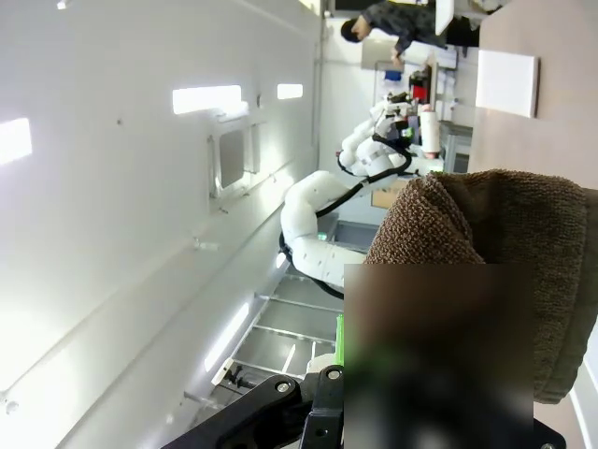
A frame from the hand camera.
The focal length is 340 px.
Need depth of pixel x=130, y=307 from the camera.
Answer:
~82.2 inches
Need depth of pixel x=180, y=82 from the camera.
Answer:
~88.6 inches
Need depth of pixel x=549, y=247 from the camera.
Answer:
~4.5 inches
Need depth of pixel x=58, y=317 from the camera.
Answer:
~58.4 inches
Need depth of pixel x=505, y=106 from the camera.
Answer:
~18.0 inches
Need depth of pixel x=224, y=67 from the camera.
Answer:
~109.5 inches
